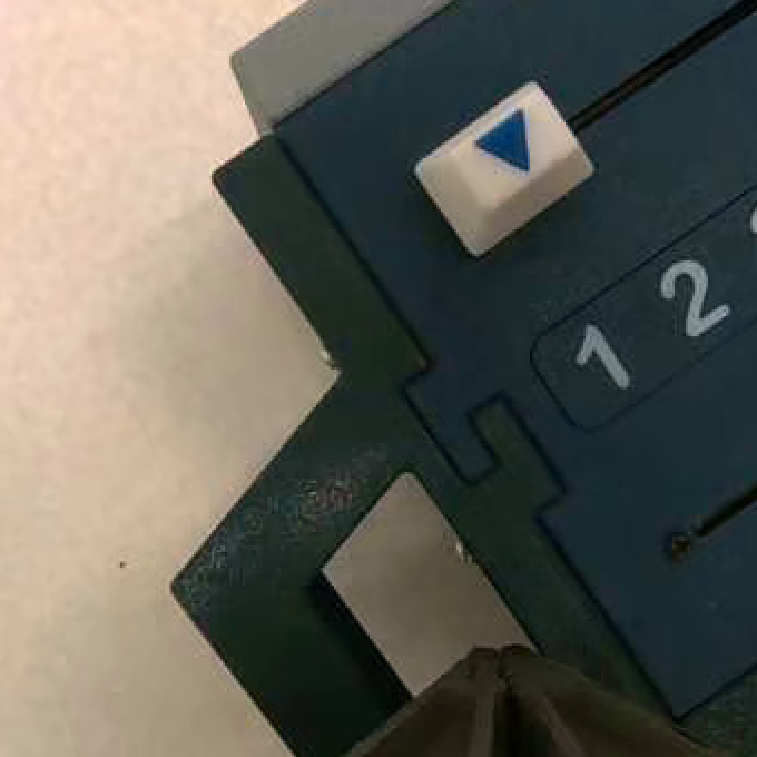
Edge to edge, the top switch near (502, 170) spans 1.7 centimetres.
